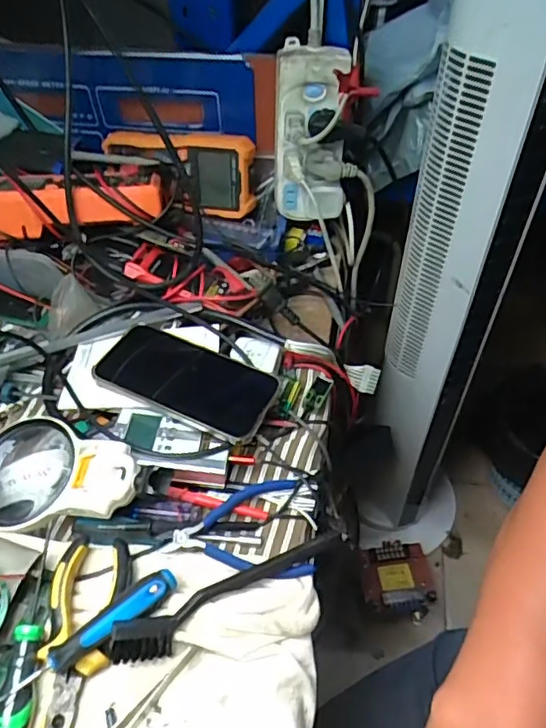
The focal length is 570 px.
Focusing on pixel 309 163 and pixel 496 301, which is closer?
pixel 309 163

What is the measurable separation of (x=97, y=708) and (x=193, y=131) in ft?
1.825

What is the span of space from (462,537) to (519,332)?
1.517 feet

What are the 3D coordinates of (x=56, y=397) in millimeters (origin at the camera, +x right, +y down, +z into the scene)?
(-201, 31, 528)

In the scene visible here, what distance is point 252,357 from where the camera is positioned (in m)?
0.567

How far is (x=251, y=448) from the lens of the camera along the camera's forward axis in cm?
51.3

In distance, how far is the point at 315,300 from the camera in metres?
0.663

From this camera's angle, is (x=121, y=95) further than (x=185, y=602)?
Yes

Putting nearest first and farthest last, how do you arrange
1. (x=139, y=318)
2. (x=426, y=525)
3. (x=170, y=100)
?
(x=139, y=318)
(x=170, y=100)
(x=426, y=525)

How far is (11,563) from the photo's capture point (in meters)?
0.407

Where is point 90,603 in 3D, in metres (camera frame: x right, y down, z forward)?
(-0.135, 0.177, 0.420)

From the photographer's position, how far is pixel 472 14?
22.91 inches

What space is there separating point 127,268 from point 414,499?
2.743 feet

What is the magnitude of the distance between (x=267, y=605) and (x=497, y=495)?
0.924 meters

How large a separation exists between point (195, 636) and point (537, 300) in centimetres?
105.8

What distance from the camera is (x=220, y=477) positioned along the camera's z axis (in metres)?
0.476

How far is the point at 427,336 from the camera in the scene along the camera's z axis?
0.795m

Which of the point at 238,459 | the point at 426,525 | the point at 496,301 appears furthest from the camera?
the point at 426,525

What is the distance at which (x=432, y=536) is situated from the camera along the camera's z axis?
3.734ft

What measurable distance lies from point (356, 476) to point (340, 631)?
0.283 meters

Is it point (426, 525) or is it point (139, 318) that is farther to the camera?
point (426, 525)

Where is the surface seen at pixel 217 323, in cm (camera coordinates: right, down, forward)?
(-5.6, -4.0, 56.4)

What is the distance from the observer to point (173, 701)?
37.8 cm
